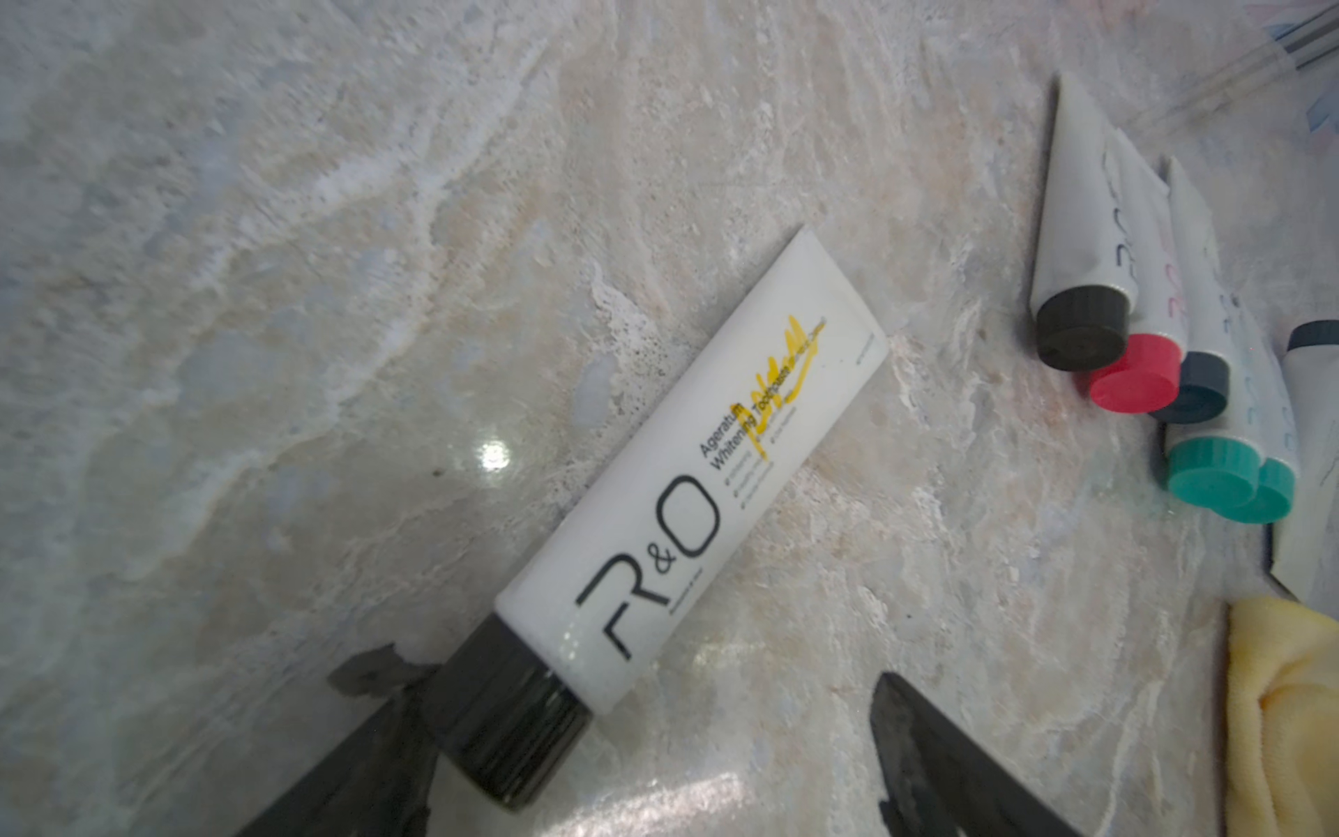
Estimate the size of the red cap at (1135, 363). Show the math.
Real span: about 3.2 cm
Edges: (1135, 334), (1135, 413)
Span in pixels = 413 - 334 = 79 px
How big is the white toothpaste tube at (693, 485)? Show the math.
Real span: about 15.9 cm
Edges: (461, 767), (854, 291)
Span in pixels = sqrt((854 - 461)^2 + (767 - 291)^2) = 617 px
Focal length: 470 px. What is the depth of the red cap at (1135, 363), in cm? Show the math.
Distance from the camera = focal length * real span / span in pixels = 470 * 3.2 / 79 = 19.0 cm
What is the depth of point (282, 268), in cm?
9.6
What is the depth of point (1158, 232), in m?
0.222
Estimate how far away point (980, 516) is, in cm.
17.4
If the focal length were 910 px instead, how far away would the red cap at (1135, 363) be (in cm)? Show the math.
Distance from the camera = focal length * real span / span in pixels = 910 * 3.2 / 79 = 36.9 cm
